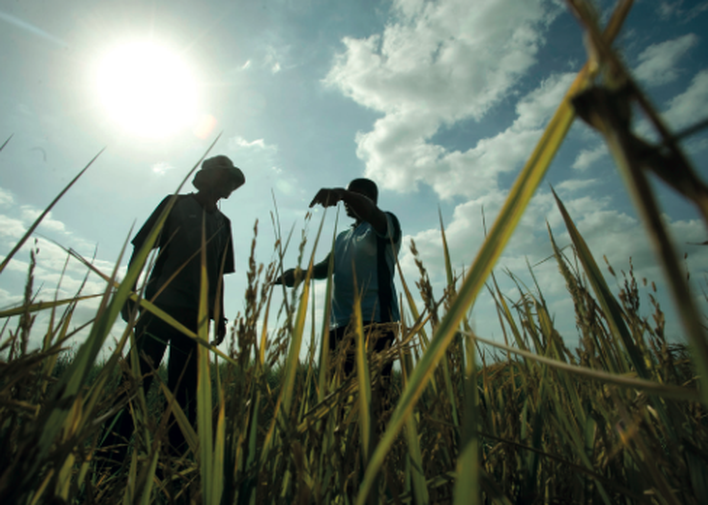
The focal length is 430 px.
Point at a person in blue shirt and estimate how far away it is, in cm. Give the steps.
Position in the image: (360, 264)
Edges: (357, 179), (383, 382)
Size in the image = sqrt((383 - 357)^2 + (382 - 179)^2) = 205 px
Actual size: about 103.5 cm
Depth = focal length * actual size / size in the image = 430 * 103.5 / 205 = 217.1 cm
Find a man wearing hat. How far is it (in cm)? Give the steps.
Position in the image: (180, 292)
Edges: (119, 460), (218, 155)
Size in the image = sqrt((218 - 119)^2 + (460 - 155)^2) = 321 px
Actual size: about 157.4 cm
Depth = focal length * actual size / size in the image = 430 * 157.4 / 321 = 210.8 cm
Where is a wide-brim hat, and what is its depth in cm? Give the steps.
Position in the image: (218, 166)
Edges: (198, 171), (243, 173)
Size in the image = sqrt((243 - 198)^2 + (173 - 171)^2) = 45 px
Actual size: about 24.9 cm
Depth = focal length * actual size / size in the image = 430 * 24.9 / 45 = 237.9 cm
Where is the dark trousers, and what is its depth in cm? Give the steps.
Position in the image: (176, 376)
Edges: (121, 460), (183, 311)
Size in the image = sqrt((183 - 121)^2 + (460 - 311)^2) = 161 px
Actual size: about 72.0 cm
Depth = focal length * actual size / size in the image = 430 * 72.0 / 161 = 192.3 cm
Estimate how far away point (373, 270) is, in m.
2.16
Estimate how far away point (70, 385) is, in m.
0.62
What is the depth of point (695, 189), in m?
0.45
